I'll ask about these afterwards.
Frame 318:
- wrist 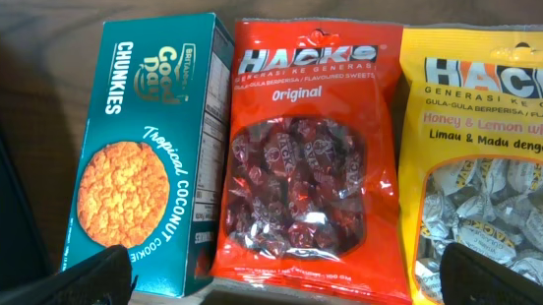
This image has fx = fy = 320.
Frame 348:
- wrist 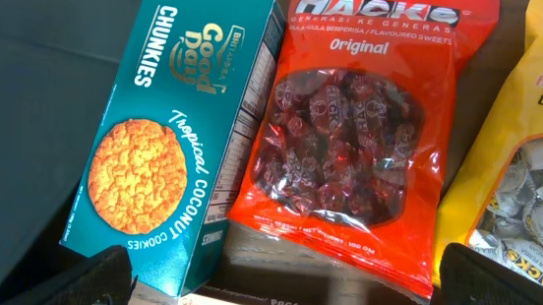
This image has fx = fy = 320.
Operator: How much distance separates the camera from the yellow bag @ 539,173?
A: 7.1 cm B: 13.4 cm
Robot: B
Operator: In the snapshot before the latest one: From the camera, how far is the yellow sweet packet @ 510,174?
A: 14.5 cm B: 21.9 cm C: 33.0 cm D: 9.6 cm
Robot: A
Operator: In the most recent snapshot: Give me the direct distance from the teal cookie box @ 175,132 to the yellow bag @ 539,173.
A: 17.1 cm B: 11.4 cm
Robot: A
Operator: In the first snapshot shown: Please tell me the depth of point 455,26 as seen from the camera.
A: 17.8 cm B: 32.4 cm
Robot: A
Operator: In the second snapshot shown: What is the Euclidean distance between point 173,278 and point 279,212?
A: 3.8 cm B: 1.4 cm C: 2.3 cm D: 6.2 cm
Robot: D
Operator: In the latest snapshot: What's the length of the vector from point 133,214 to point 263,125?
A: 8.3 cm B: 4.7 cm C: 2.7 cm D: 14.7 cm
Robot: A
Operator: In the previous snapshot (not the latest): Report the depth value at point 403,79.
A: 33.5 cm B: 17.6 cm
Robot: B
